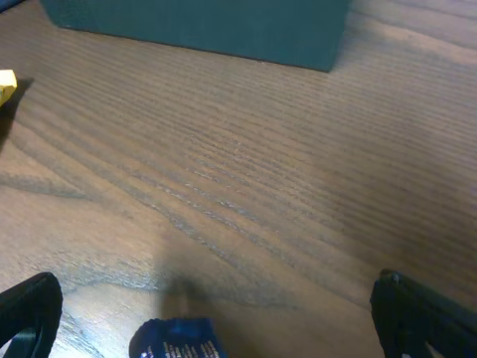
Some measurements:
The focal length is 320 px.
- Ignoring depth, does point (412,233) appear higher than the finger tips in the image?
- yes
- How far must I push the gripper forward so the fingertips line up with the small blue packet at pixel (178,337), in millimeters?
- 12 millimeters
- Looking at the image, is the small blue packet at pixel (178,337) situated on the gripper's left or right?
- left
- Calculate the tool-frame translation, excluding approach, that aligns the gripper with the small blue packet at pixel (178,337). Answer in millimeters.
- left by 13 millimeters, down by 32 millimeters
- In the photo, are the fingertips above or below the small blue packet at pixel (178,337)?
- above
